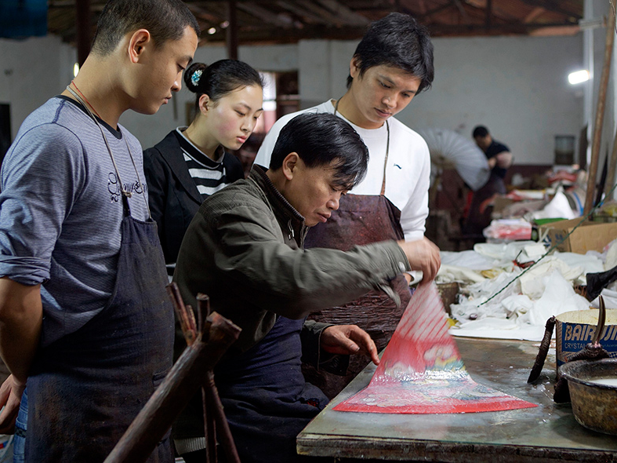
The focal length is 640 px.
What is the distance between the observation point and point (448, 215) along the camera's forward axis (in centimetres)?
805

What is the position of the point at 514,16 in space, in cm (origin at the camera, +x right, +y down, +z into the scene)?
(417, -435, 1284)

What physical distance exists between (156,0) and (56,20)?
13088 mm

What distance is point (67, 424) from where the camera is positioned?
1.37 meters

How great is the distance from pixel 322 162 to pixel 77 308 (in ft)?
2.33

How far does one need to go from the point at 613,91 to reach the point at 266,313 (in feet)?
13.3

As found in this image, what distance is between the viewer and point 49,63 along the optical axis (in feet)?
44.9

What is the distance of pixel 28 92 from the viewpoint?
13.1 m

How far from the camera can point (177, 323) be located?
1744 mm

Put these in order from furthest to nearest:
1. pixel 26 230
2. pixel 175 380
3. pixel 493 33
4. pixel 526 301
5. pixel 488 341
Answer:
pixel 493 33 → pixel 526 301 → pixel 488 341 → pixel 26 230 → pixel 175 380

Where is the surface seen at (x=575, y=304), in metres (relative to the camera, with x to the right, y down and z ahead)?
(1.08, 0.30, 2.56)

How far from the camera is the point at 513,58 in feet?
41.5

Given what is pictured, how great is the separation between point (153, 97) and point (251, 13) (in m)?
11.2

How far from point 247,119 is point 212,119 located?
0.48 feet

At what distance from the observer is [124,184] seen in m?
1.49

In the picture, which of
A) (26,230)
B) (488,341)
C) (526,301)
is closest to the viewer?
(26,230)

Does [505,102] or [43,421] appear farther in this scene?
[505,102]

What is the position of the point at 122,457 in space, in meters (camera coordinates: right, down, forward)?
(-0.28, 0.34, 0.97)

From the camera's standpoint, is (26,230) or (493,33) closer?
(26,230)

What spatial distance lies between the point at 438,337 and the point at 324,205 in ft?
1.62

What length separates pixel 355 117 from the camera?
2511 mm

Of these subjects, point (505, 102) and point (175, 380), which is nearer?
point (175, 380)

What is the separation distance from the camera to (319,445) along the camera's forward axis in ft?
4.44
